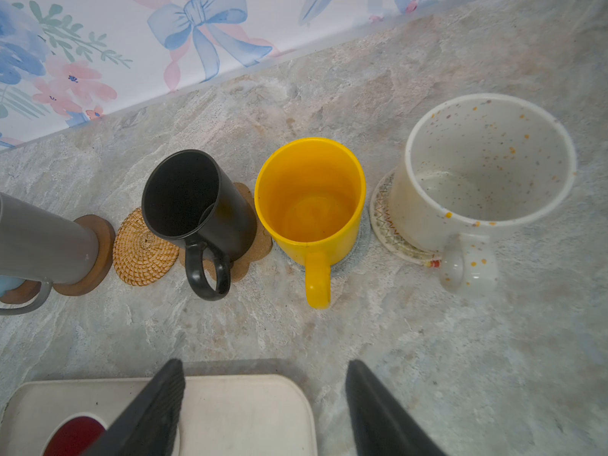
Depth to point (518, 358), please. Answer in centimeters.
Approximately 23.4 centimeters
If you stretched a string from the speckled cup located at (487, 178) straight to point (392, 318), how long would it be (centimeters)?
Approximately 14.1 centimeters
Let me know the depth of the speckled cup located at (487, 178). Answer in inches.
Approximately 9.8 inches
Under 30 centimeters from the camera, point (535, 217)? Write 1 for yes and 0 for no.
1
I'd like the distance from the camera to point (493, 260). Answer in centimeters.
Approximately 17.2 centimeters
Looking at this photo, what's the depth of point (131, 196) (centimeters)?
Approximately 34.6 centimeters
